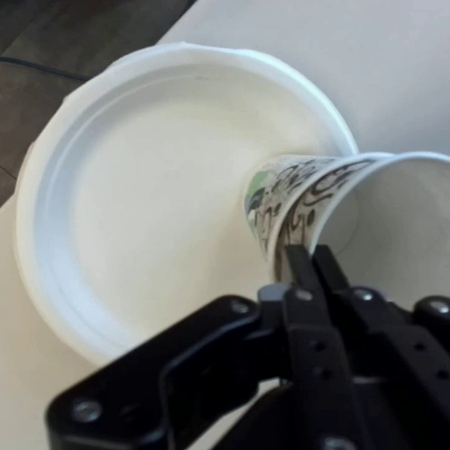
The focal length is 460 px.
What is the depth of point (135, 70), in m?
0.26
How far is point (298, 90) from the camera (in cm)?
27.8
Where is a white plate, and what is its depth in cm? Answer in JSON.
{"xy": [136, 247], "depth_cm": 30.2}
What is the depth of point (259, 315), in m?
0.12
